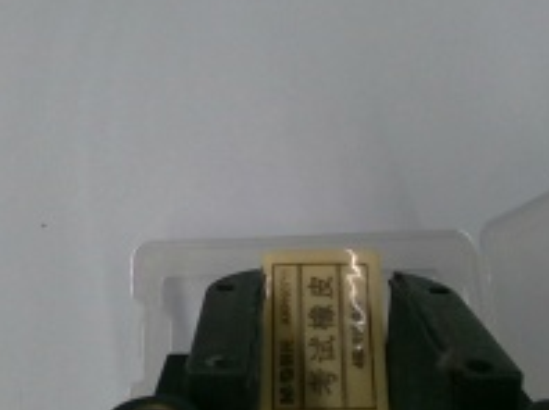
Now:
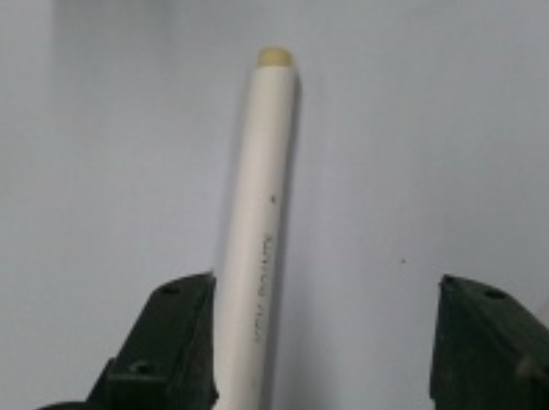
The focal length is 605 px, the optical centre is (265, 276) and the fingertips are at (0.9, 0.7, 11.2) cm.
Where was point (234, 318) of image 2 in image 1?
out of view
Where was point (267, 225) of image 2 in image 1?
out of view
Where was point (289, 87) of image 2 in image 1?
out of view
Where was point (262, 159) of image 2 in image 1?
out of view
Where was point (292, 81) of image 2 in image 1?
out of view
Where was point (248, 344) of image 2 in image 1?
out of view
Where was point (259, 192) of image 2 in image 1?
out of view
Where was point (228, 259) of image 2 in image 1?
out of view
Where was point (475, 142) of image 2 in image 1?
[126, 94]
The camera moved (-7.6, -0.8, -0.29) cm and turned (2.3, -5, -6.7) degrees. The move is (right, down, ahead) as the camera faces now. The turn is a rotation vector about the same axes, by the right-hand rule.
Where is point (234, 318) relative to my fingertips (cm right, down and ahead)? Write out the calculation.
Same point in image 1: out of view, so can't triangulate
Depth by eye ~ 14.4 cm
Right of the camera = (x - centre x) * depth / focal length = (234 - 265) * 14.4 / 605 = -0.7 cm
Down from the camera = (y - centre y) * depth / focal length = (318 - 276) * 14.4 / 605 = 1.0 cm
Offset = (right, down, depth) - fingertips = (-0.7, 1.0, 14.4) - (0.9, 0.7, 11.2) = (-1.6, 0.3, 3.2) cm
Would the fingertips close on that exact spot? no
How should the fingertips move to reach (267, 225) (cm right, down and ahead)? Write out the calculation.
Same point in image 1: out of view, so can't triangulate
Depth by eye ~ 15.3 cm
Right of the camera = (x - centre x) * depth / focal length = (267 - 265) * 15.3 / 605 = 0.1 cm
Down from the camera = (y - centre y) * depth / focal length = (225 - 276) * 15.3 / 605 = -1.3 cm
Offset = (right, down, depth) - fingertips = (0.1, -1.3, 15.3) - (0.9, 0.7, 11.2) = (-0.8, -2.0, 4.1) cm
Would the fingertips close on that exact spot? no
